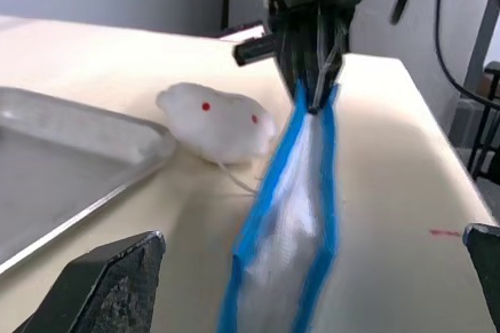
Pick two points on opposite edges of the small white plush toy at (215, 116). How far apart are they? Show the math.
Actual size ~ 4.9 cm
Endpoints: (202, 157), (224, 91)
Size in the image = sqrt((224 - 202)**2 + (157 - 91)**2) = 70 px
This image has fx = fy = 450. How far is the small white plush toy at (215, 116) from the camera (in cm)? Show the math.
Depth = focal length * actual size / size in the image = 450 * 4.9 / 70 = 31.5 cm
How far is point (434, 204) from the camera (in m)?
0.306
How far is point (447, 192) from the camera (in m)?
0.323
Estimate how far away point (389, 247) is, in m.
0.256
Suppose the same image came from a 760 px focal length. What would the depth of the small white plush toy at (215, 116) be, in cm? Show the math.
Depth = focal length * actual size / size in the image = 760 * 4.9 / 70 = 53.2 cm
